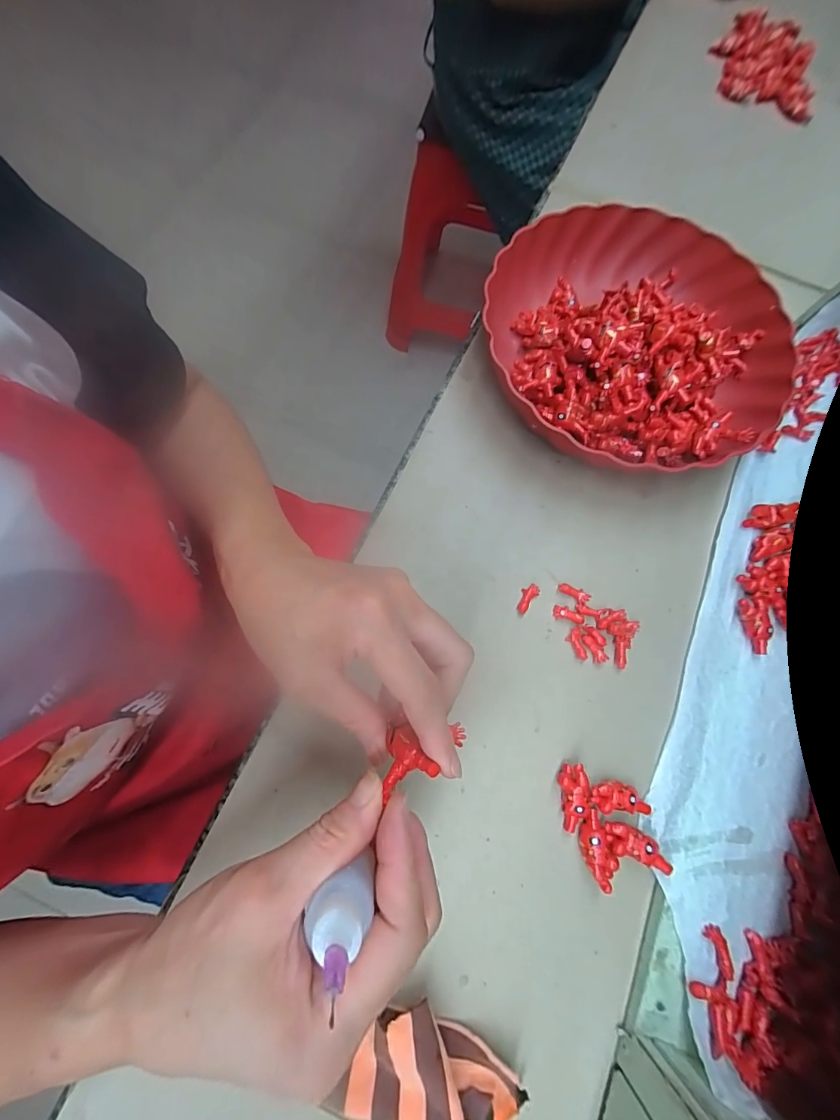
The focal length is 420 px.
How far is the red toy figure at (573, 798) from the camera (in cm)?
27.0
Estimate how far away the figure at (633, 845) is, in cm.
26.3
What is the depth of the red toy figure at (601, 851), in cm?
26.2
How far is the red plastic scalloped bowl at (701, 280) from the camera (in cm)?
34.6
